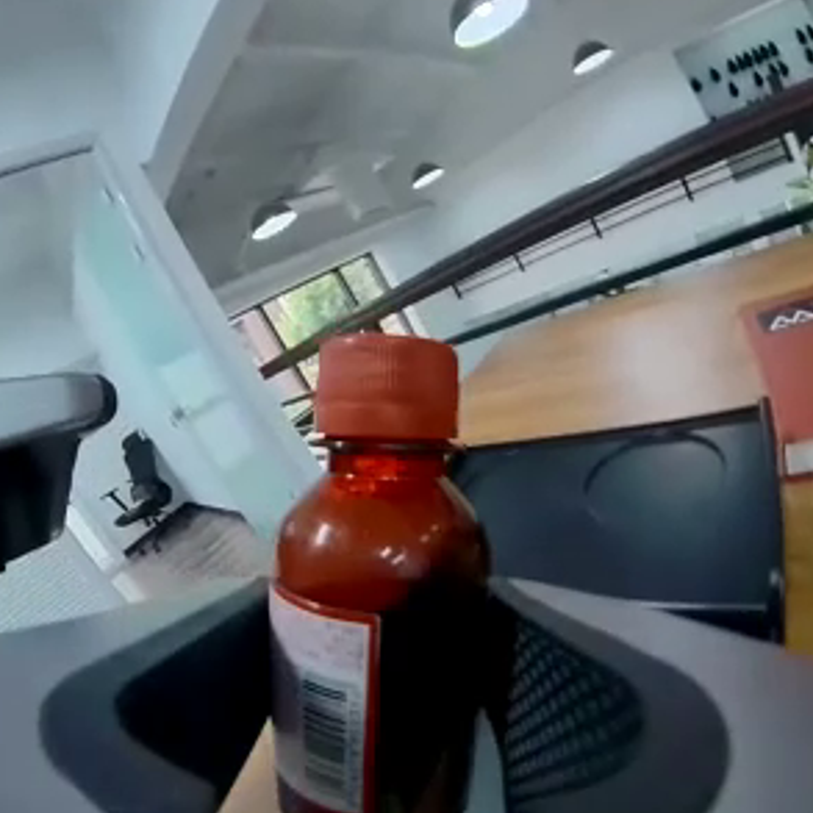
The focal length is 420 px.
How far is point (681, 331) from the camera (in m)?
0.496
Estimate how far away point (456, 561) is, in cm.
8.2
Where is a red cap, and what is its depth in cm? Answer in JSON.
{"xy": [389, 384], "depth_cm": 8.4}
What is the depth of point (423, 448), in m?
0.087
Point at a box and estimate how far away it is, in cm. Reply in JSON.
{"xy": [636, 509], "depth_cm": 20.7}
